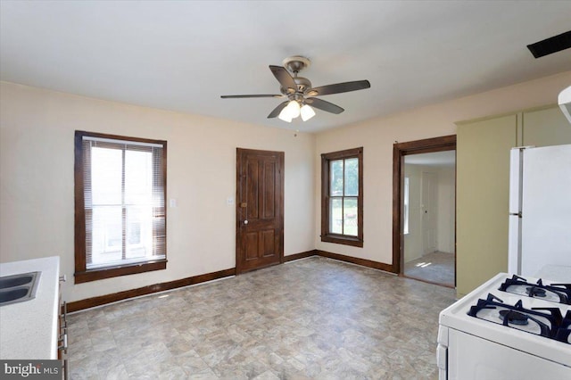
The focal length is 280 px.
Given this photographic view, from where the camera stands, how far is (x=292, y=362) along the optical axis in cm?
233

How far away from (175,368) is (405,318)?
2.38 meters

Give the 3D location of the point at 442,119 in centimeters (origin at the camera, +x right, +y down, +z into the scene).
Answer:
(226, -101, 399)

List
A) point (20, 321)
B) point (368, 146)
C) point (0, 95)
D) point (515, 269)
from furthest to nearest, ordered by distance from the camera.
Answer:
point (368, 146) > point (0, 95) > point (515, 269) > point (20, 321)

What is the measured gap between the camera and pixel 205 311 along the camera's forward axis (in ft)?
10.9

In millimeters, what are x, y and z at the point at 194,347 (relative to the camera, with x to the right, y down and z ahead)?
(-852, 1467, 2572)

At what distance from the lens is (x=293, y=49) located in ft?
7.86

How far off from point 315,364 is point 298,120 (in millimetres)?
3678

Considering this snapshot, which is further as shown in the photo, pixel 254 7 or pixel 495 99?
pixel 495 99

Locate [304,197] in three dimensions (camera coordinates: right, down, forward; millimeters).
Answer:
(408, 161, 5867)

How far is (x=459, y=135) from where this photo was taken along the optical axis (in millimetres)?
3568

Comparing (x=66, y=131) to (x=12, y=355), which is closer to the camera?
(x=12, y=355)

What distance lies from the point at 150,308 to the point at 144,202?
1.40 meters

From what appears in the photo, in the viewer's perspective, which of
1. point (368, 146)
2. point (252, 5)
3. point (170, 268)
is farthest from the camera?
point (368, 146)

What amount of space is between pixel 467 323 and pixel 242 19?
2206mm

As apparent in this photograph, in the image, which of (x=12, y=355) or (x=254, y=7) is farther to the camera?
(x=254, y=7)

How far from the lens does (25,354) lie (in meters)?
0.95

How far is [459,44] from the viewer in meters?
2.35

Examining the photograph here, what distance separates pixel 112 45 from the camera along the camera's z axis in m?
2.33

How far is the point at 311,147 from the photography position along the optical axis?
5988 mm

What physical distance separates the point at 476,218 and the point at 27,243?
5.28 metres

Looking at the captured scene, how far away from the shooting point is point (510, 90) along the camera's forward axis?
331 cm

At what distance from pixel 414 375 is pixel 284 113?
248cm
